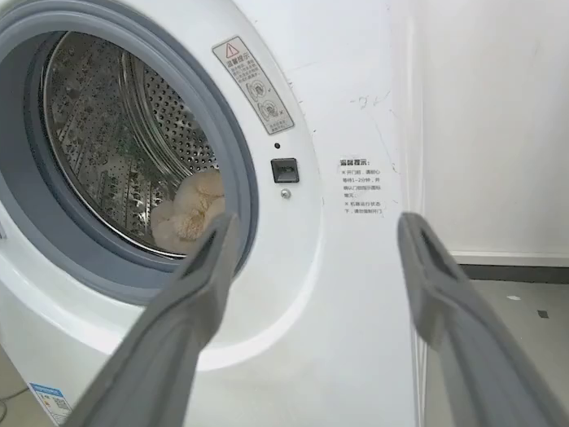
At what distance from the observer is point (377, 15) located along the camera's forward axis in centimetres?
24.8

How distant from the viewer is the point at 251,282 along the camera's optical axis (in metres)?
0.422

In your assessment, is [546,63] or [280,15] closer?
[280,15]

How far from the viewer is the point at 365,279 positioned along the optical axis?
13.63 inches

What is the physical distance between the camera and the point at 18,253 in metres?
0.539

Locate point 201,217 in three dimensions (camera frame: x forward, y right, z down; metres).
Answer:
(0.664, -0.134, 0.007)

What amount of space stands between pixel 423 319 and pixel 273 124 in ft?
0.859

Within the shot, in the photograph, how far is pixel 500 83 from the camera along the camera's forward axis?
0.673 m

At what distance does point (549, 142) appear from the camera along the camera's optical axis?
68.9 centimetres

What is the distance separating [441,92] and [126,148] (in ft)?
1.844

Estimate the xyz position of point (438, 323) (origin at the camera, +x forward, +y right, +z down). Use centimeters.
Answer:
(8.4, 3.3, 2.4)

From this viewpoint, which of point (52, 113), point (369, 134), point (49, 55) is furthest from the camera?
point (52, 113)

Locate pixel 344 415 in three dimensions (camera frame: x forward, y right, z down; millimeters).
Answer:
(445, 67, 225)

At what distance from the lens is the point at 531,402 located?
0.202 ft

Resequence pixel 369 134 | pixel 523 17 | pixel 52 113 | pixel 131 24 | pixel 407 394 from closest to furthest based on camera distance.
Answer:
1. pixel 369 134
2. pixel 131 24
3. pixel 407 394
4. pixel 52 113
5. pixel 523 17

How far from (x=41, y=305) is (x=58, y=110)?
0.262 metres

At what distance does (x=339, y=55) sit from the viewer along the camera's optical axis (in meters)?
0.266

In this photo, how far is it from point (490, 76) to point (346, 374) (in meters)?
0.570

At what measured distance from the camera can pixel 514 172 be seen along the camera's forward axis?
738 mm

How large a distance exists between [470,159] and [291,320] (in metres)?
0.548

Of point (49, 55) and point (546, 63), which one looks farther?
point (546, 63)

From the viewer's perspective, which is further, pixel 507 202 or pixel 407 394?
pixel 507 202

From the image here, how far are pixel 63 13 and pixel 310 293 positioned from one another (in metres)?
0.326
